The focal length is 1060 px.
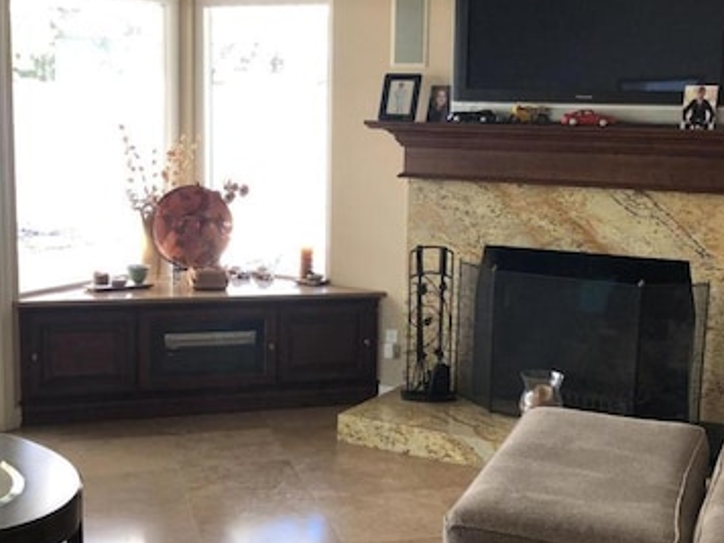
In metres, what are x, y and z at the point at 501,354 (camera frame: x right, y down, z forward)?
(0.65, 0.39, 4.94)

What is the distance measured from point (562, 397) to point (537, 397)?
322 mm

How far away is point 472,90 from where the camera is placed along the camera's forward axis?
497 cm

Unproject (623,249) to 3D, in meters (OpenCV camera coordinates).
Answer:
(1.18, -0.10, 4.78)

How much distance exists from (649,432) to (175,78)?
11.5ft

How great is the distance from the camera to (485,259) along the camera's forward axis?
5.04 meters

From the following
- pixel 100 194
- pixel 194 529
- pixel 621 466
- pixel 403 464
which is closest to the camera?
pixel 621 466

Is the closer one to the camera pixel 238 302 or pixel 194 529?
pixel 194 529

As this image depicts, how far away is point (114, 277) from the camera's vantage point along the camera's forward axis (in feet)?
18.1

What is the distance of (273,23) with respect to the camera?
18.7 ft

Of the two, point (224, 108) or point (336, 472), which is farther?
point (224, 108)

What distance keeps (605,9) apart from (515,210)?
1.00 m

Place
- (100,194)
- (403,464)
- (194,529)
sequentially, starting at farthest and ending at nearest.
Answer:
(100,194)
(403,464)
(194,529)

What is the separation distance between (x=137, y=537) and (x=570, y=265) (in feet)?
7.42

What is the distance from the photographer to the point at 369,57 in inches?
212

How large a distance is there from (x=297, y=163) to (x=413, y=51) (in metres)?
0.95

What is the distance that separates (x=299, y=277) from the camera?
570 cm

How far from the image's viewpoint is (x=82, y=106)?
546 cm

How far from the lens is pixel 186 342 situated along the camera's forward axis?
5.27m

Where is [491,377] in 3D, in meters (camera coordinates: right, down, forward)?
(0.61, 0.50, 4.97)

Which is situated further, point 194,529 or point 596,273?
point 596,273

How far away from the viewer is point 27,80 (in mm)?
5151

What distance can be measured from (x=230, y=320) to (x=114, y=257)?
33.0 inches
